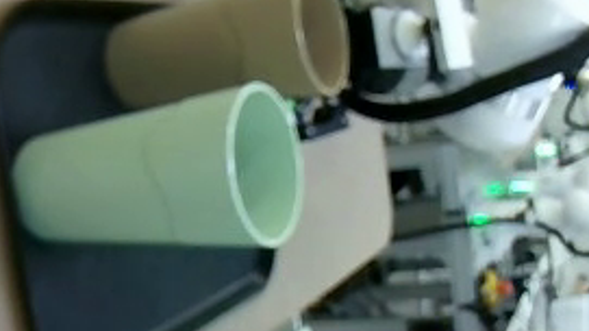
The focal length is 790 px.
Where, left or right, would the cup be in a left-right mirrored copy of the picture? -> Right
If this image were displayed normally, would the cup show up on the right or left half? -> Left
